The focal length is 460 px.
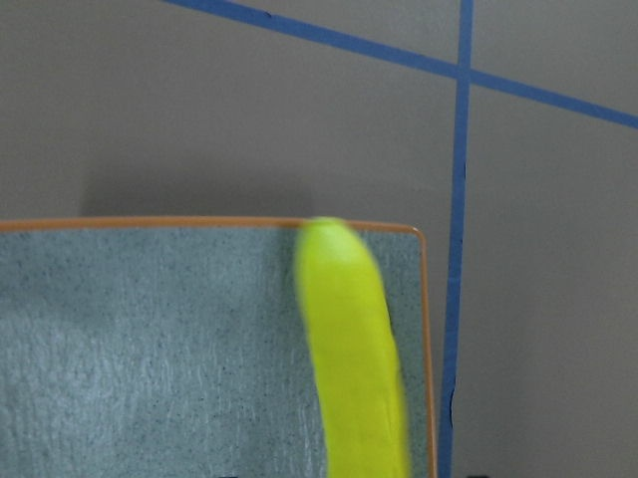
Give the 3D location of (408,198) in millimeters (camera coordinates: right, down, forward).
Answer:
(57, -27, 294)

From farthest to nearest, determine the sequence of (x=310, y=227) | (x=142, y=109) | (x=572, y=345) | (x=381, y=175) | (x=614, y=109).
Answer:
(x=614, y=109)
(x=572, y=345)
(x=381, y=175)
(x=142, y=109)
(x=310, y=227)

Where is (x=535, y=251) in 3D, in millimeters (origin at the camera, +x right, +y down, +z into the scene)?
(153, 7, 327)

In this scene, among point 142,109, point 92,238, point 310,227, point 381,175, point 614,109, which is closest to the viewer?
point 92,238

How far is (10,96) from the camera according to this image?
0.22 meters

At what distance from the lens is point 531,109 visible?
13.07 inches

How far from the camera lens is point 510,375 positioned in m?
0.31

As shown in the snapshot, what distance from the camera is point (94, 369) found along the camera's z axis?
0.603ft

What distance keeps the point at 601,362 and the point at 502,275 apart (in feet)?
0.37

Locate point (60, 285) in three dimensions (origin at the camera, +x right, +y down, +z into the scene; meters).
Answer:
(-0.099, 0.017, 0.176)

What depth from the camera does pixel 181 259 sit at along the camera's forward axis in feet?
0.64

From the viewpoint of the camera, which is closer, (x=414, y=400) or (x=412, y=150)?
(x=414, y=400)

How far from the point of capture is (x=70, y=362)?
0.18 meters

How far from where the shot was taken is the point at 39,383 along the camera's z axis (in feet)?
0.58

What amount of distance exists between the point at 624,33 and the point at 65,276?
43.2 centimetres

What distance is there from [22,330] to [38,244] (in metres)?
0.03

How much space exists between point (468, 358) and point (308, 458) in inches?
5.54

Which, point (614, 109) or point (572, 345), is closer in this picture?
point (572, 345)

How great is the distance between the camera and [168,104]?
247mm

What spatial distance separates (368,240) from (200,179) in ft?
0.33

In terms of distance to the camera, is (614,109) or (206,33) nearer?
(206,33)

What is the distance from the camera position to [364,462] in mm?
196

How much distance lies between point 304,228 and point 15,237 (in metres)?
0.11
